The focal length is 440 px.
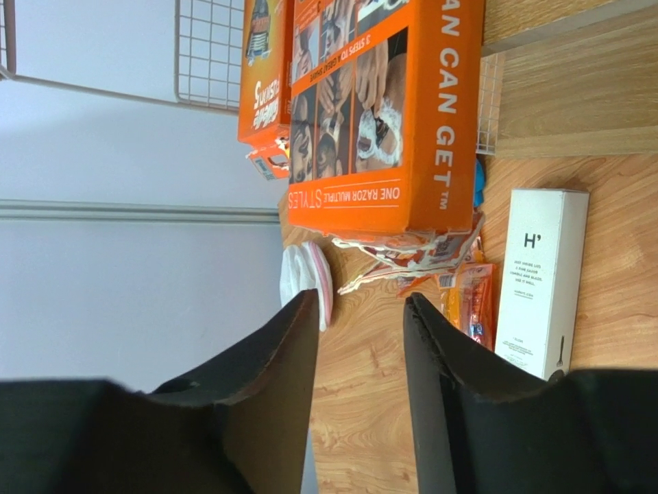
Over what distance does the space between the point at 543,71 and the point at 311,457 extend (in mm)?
825

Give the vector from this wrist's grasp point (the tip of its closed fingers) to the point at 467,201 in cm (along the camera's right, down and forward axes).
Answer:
(3.3, -3.1, -1.4)

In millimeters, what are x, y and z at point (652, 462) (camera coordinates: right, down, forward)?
(22, 15, 28)

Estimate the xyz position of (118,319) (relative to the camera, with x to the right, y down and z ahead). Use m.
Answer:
(-0.419, 0.145, 0.914)

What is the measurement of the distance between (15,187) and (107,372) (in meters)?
0.382

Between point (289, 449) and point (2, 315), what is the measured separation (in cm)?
95.6

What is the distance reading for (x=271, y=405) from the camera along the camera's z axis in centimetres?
7.8

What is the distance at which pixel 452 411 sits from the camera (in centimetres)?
6.4

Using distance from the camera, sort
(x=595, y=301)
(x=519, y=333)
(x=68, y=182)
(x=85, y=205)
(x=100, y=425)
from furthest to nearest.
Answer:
(x=85, y=205) → (x=68, y=182) → (x=519, y=333) → (x=595, y=301) → (x=100, y=425)

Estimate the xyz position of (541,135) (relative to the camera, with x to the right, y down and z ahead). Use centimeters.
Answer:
(19.4, -10.2, 38.8)

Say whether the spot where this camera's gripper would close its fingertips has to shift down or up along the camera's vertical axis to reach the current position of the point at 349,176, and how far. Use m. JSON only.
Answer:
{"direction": "up", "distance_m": 0.043}

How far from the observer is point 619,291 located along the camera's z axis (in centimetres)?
33.5

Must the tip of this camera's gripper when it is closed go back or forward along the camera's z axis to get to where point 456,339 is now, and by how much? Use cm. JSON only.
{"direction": "back", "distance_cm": 5.4}

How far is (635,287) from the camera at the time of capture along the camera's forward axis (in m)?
0.324

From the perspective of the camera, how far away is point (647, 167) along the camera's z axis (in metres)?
0.316

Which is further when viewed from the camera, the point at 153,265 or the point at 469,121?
the point at 153,265

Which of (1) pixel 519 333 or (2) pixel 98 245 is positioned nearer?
(1) pixel 519 333

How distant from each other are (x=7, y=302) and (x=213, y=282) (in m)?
0.371

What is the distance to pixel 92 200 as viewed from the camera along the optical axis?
0.935m

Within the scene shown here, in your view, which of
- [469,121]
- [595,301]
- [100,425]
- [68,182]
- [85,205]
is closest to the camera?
[100,425]

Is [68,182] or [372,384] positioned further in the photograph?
[68,182]

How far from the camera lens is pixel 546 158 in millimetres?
398

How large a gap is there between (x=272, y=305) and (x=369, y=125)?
913 millimetres

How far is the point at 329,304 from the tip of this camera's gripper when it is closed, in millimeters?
624

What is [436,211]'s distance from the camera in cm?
13.3

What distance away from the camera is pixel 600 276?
350 mm

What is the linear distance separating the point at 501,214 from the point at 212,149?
57.3 cm
